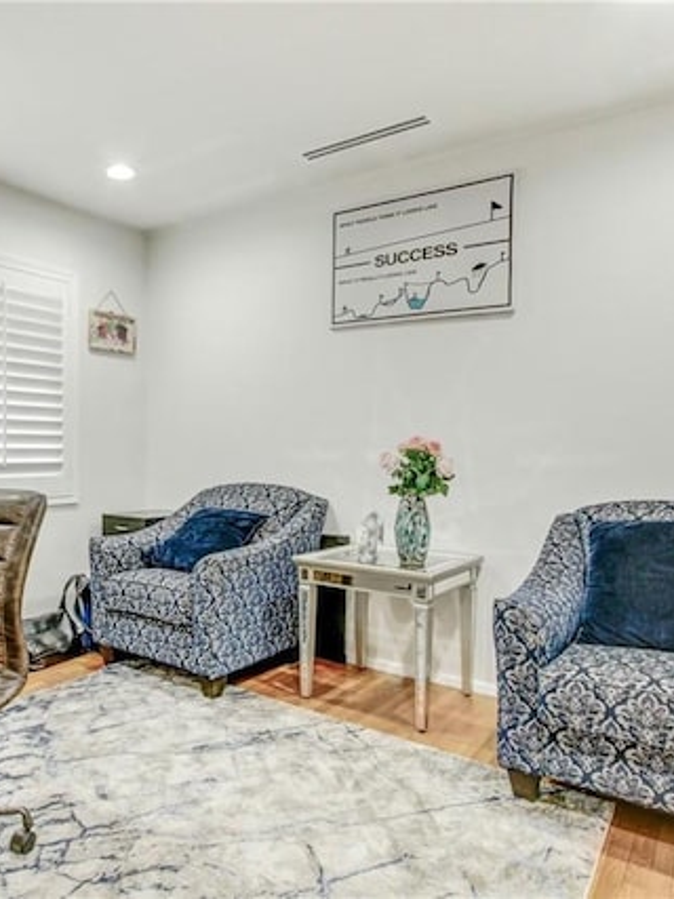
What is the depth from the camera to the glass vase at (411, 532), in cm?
304.1
